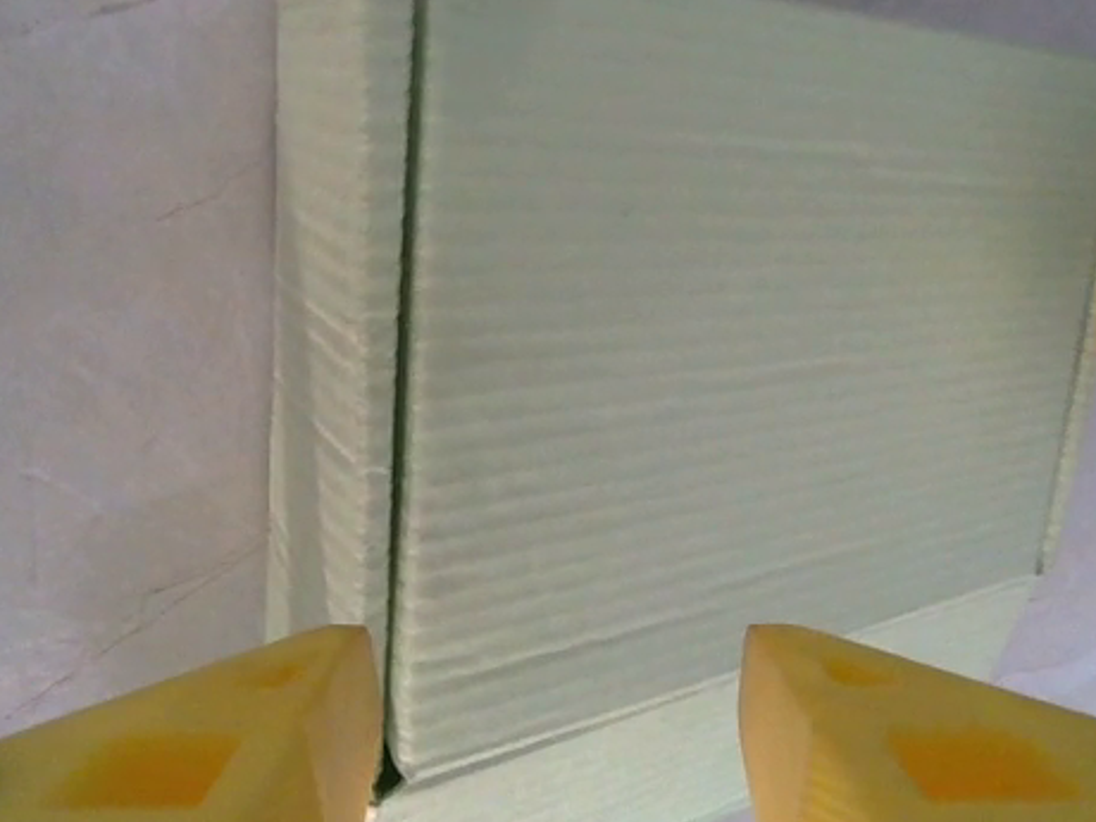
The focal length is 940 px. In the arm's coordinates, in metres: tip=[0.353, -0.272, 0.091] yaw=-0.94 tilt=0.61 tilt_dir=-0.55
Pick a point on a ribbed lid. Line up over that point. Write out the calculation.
Ribbed lid: pixel (732, 391)
Going straight down, the gripper lands at: (438, 566)
Error right in the image ≈ 0.046 m
Error up in the image ≈ 0.014 m
Image right, in the arm's axes = (cos(yaw), sin(yaw)) = (cos(-0.94), sin(-0.94)) = (0.590, -0.808)
Image up, in the arm's axes = (-sin(yaw), cos(yaw)) = (0.808, 0.590)
Move = error right × image right + error up × image up = 0.046 × (0.590, -0.808) + 0.014 × (0.808, 0.590) = (0.038, -0.029) m
New position = tip + move = (0.353, -0.272) + (0.038, -0.029) = (0.391, -0.301) m
Length of the move = √(0.038² + (-0.029)²) = 0.048 m
Lined up before moving (within 0.02 m)? 0.048 ≥ 0.02, so no
